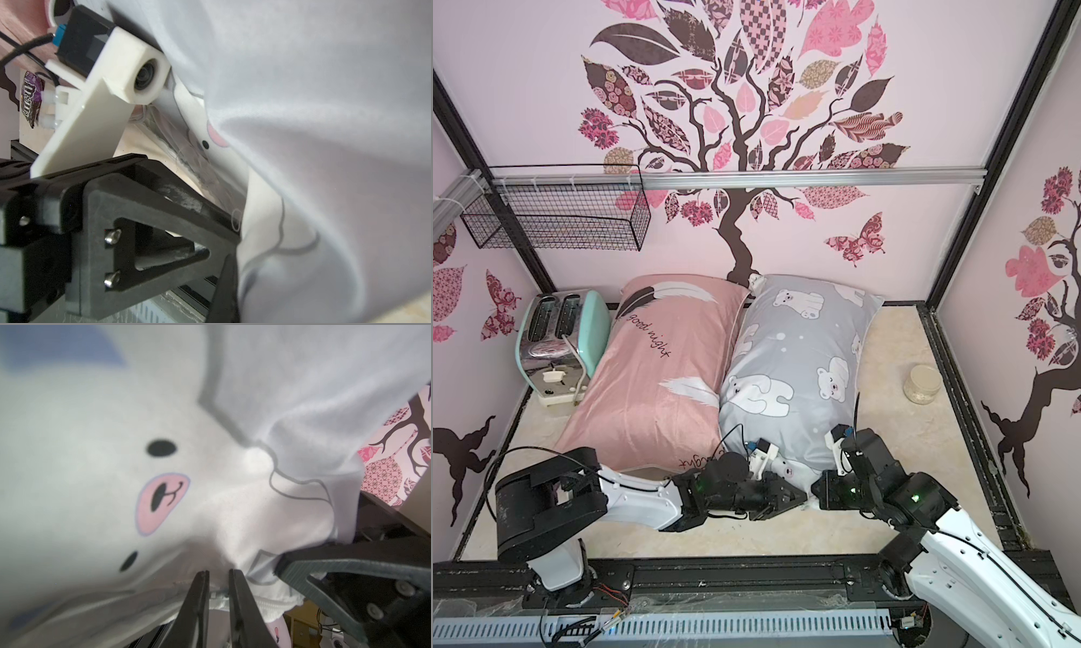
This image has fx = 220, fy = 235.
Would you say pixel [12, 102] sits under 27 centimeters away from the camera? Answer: no
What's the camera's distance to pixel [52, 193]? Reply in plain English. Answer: Relative to the camera, pixel [52, 193] sits at a depth of 10.2 centimeters.
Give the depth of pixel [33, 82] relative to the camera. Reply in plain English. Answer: Pixel [33, 82] lies at roughly 52.1 centimeters from the camera.
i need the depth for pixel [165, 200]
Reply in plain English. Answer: The camera is separated from pixel [165, 200] by 11.6 centimeters.
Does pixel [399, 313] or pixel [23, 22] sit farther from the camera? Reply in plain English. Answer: Depth comparison of pixel [399, 313] and pixel [23, 22]: the farther is pixel [23, 22].
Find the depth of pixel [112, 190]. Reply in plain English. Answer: Seen from the camera, pixel [112, 190] lies at a depth of 11.0 centimeters.
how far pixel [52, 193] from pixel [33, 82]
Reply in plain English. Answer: Measured point to point, pixel [52, 193] and pixel [33, 82] are 55.3 centimeters apart.
